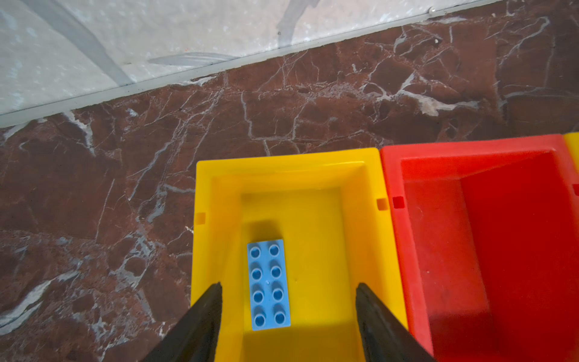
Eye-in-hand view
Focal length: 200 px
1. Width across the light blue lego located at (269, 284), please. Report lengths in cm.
About 3.1 centimeters across.
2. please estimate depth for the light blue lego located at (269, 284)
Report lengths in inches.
Depth: 6.7 inches.
